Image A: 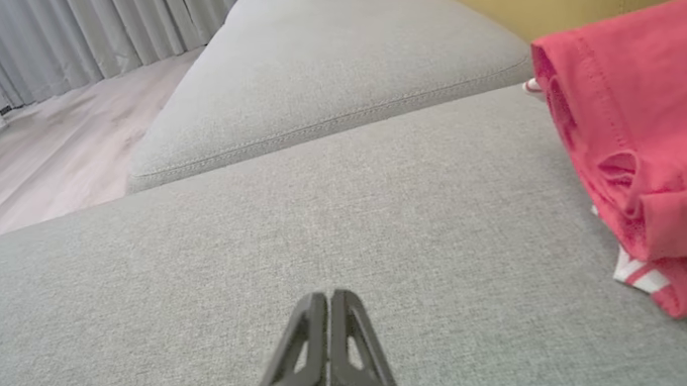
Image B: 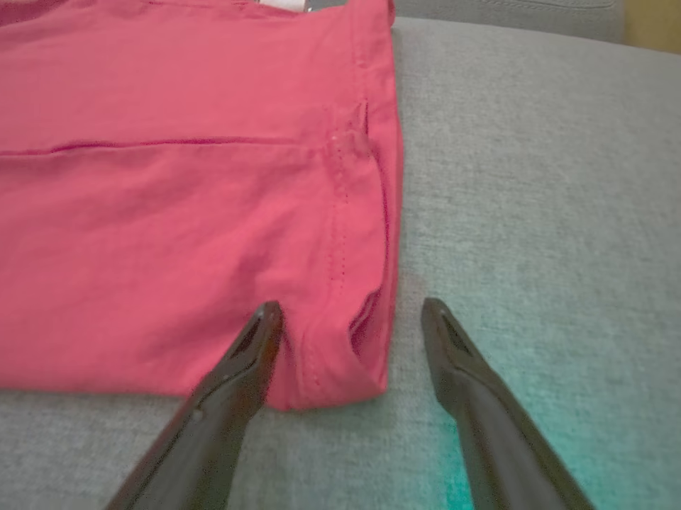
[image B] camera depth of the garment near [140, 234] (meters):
0.111
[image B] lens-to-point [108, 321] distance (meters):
0.096
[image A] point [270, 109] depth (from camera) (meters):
0.625
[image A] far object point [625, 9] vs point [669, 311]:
point [625, 9]
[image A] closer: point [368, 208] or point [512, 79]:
point [368, 208]
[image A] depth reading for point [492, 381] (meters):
0.167
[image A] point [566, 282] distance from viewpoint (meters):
0.198
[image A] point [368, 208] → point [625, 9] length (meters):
0.411
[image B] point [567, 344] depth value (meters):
0.097
